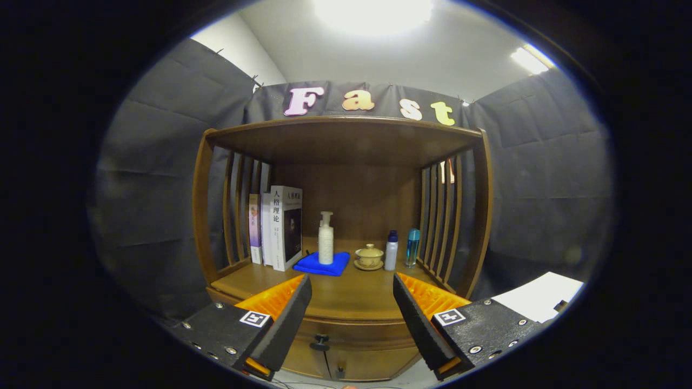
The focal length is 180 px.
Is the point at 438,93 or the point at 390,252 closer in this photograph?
the point at 390,252

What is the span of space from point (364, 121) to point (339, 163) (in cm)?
33.6

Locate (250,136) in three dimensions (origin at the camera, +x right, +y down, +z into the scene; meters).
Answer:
(-0.199, -0.147, 0.288)

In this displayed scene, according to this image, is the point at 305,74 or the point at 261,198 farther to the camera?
the point at 305,74

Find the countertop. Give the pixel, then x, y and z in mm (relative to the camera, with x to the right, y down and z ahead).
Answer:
(351, 294), at (3, 234, 339)

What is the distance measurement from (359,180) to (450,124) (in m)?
0.945

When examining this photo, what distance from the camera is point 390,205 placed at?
0.580m

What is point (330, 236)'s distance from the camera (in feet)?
1.615

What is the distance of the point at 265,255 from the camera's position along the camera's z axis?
1.446 ft

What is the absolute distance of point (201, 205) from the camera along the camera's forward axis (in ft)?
0.862

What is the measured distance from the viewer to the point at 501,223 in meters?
0.743

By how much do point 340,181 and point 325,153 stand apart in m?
0.165

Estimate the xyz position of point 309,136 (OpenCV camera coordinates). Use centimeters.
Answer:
(-7.8, -14.2, 30.9)

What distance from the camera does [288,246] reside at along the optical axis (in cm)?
47.0

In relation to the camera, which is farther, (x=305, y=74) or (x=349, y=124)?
(x=305, y=74)

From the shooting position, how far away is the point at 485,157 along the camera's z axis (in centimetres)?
21.9

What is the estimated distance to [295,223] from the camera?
1.722ft

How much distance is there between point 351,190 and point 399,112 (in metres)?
0.807
